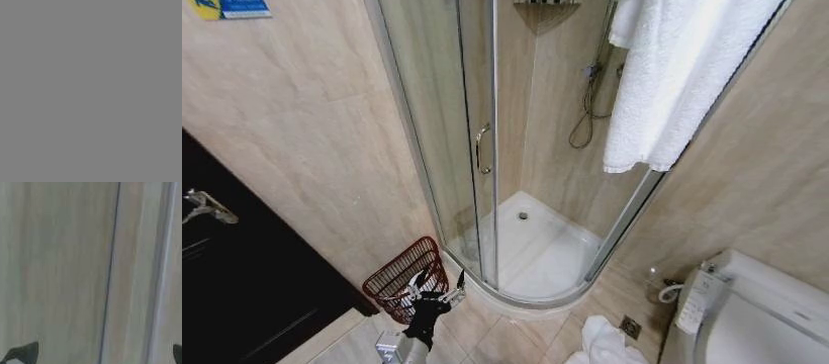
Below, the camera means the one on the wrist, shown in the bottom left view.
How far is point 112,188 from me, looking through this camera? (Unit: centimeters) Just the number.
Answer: 105.0
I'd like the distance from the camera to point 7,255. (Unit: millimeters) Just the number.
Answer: 770
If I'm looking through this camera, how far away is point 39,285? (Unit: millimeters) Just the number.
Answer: 862
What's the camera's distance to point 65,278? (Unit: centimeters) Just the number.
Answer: 92.5
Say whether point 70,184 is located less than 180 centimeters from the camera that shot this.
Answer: Yes
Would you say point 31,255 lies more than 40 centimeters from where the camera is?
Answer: Yes
